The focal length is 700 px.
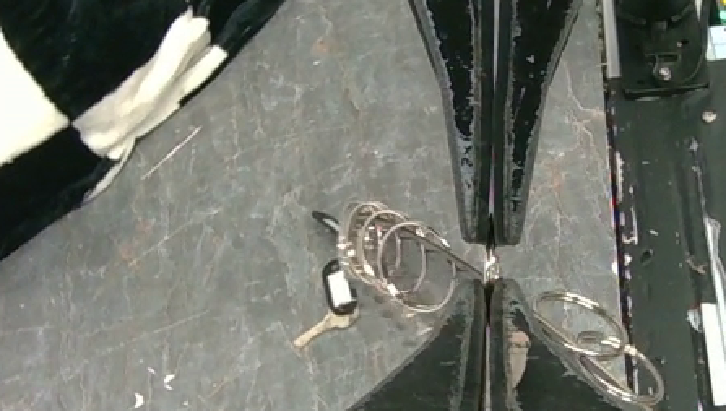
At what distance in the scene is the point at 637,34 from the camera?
56.3 cm

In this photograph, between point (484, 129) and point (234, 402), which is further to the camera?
point (234, 402)

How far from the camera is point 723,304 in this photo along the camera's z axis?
0.430 meters

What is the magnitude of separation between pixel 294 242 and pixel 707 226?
0.316 m

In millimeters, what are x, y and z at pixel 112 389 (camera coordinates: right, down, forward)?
(-179, 135, 558)

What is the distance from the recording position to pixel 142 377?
0.555 meters

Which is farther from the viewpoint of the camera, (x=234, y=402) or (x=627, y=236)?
(x=234, y=402)

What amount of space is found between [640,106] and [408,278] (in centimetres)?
23.2

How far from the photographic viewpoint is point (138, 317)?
1.922 ft

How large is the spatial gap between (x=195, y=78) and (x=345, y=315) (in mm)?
303

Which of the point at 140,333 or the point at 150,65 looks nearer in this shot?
the point at 140,333

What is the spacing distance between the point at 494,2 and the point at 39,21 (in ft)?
1.887

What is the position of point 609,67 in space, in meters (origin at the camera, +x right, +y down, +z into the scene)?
(0.210, -0.118, 0.571)

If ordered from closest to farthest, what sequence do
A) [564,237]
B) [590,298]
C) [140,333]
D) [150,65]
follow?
[590,298] → [564,237] → [140,333] → [150,65]

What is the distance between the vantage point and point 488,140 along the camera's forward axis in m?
0.119

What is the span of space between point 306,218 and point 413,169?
95mm

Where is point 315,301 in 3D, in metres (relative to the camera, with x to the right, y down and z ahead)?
(-0.032, 0.072, 0.541)

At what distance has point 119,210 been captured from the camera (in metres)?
0.657

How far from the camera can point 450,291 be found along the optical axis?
508 millimetres

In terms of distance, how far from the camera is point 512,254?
50.8 centimetres

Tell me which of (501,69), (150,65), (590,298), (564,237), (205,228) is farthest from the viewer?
(150,65)

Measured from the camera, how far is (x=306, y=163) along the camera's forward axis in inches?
24.38

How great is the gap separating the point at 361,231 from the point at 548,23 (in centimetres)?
45.0
